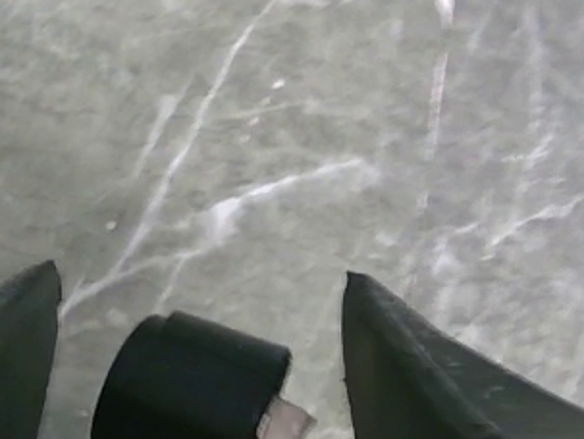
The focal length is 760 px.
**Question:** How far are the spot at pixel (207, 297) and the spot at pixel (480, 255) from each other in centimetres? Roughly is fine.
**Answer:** 18

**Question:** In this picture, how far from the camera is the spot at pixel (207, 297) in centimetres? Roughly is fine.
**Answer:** 26

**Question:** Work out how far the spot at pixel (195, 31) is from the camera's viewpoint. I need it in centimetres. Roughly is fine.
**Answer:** 27

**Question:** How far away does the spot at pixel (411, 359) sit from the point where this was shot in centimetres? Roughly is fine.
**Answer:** 10

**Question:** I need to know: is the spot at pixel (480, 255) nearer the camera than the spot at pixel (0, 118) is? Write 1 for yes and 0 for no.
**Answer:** 0

